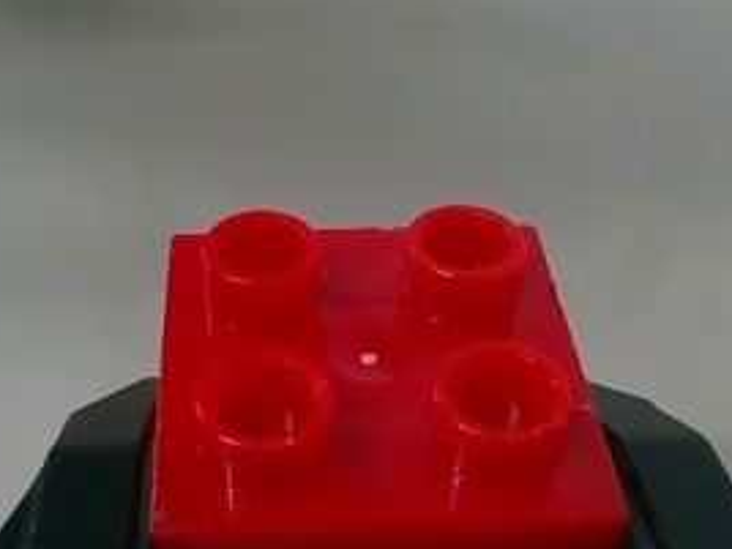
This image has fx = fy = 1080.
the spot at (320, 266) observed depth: 3 inches
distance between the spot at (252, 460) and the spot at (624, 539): 1 inch
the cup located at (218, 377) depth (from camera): No cup in view
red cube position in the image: (375, 490)
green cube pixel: No green cube in view
